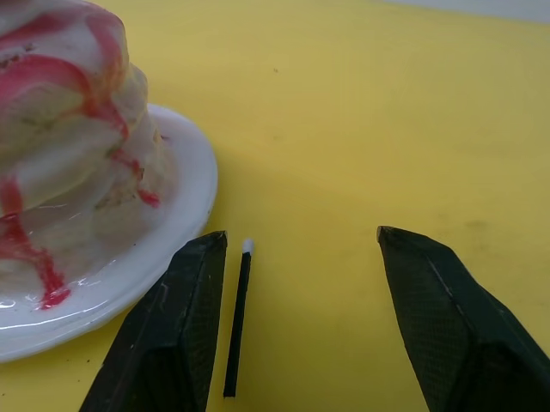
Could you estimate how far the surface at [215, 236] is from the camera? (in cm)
I'd say 10.6cm.
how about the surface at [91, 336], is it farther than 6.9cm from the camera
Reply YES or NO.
YES
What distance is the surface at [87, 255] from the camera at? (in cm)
It's 9.3cm away.
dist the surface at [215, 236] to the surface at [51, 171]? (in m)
They're about 0.048m apart.
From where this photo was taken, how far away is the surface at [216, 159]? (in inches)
Estimated at 6.0in.
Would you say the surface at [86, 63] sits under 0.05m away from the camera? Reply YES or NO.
NO
